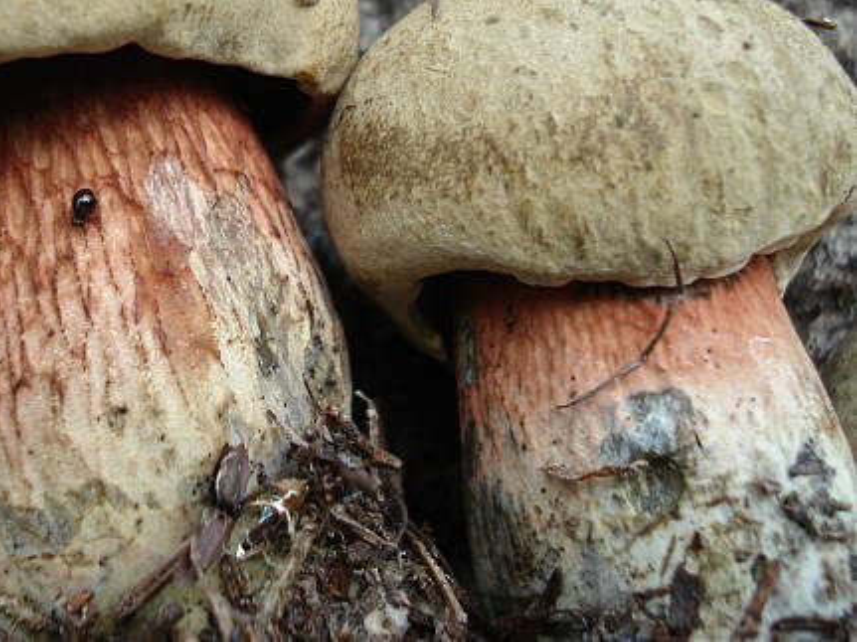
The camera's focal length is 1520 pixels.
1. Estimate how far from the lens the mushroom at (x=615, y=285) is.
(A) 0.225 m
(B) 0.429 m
(A)
